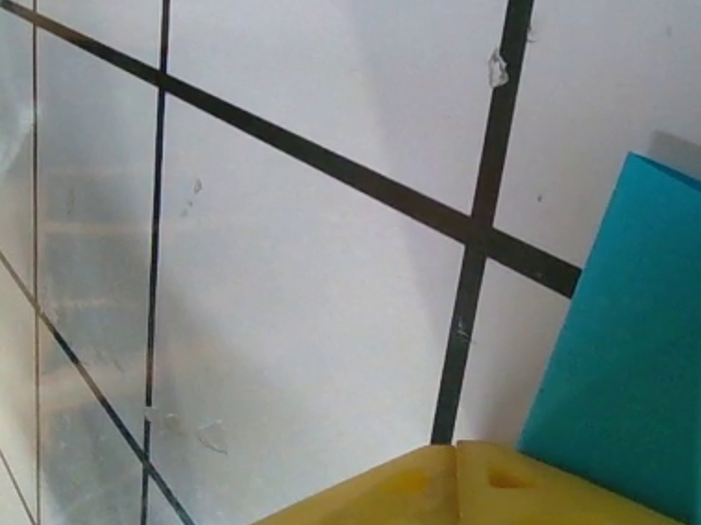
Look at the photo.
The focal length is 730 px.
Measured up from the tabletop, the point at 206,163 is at 0 cm.
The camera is 7 cm above the tabletop.
